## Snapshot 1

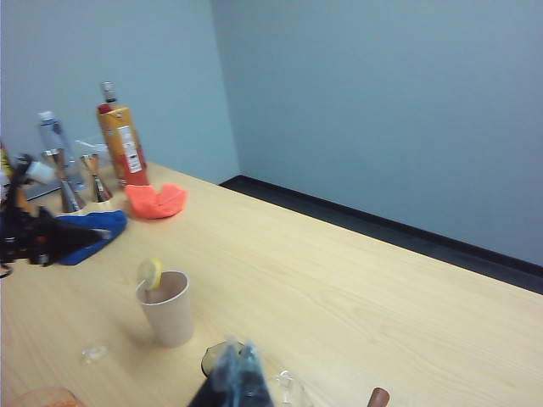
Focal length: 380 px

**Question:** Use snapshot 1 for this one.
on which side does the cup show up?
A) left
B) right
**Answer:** A

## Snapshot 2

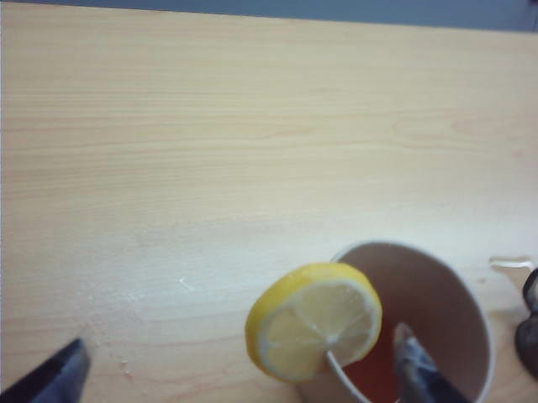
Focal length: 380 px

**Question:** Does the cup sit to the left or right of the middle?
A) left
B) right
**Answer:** B

